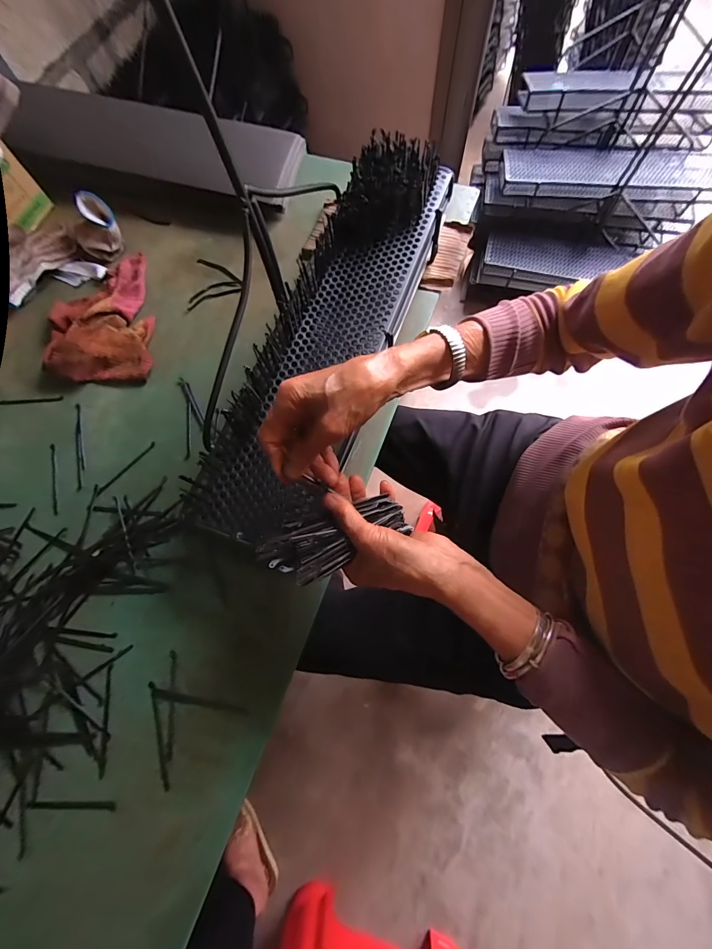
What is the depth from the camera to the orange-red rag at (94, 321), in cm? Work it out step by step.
Edges: (126, 257), (126, 383)
Actual size parallel to the image plane ~ 20.2 cm
Apparent size = 383 - 257 = 126 px
Focal length ~ 350 px
Distance from the camera = focal length * actual size / apparent size = 350 * 20.2 / 126 = 56.1 cm
